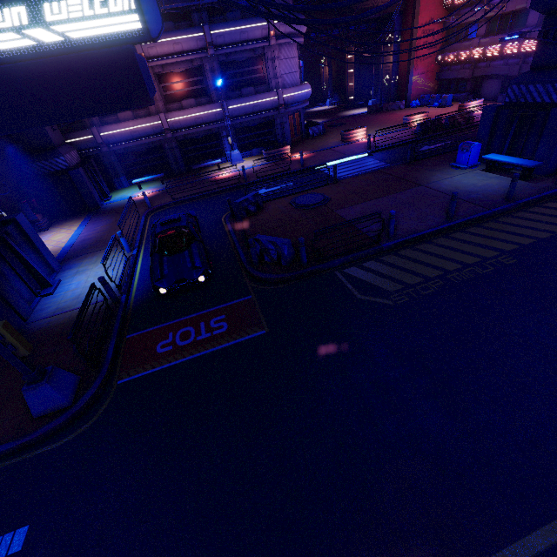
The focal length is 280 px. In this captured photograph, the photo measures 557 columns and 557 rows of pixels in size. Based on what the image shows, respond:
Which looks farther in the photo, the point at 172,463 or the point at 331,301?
the point at 331,301

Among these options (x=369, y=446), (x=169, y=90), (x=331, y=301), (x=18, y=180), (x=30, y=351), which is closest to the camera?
(x=369, y=446)

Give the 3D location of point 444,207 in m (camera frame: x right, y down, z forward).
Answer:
(7.13, -3.05, 11.98)

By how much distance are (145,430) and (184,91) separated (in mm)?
24954

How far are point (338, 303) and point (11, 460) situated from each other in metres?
8.71

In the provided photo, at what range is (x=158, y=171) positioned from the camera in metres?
24.7

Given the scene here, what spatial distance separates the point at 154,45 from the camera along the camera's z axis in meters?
19.5

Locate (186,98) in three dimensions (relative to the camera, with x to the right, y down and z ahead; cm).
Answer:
(-745, -1459, 2261)

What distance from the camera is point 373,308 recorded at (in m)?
8.10

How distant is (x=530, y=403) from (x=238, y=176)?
2056 cm

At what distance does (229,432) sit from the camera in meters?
5.88

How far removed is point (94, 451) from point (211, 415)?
2556 mm

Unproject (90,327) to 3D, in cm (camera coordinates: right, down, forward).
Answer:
(-621, 162, 917)

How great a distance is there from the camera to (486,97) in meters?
29.4

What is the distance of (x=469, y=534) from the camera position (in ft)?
13.5

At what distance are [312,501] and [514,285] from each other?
25.6 ft

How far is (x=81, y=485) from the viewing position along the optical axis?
5496 millimetres

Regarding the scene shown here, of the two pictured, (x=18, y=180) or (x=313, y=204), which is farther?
(x=18, y=180)

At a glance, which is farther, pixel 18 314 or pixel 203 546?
pixel 18 314

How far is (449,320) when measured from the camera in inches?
288

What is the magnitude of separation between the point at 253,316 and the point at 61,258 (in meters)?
11.8

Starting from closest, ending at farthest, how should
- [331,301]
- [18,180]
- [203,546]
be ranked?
[203,546], [331,301], [18,180]

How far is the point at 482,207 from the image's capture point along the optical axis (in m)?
11.5
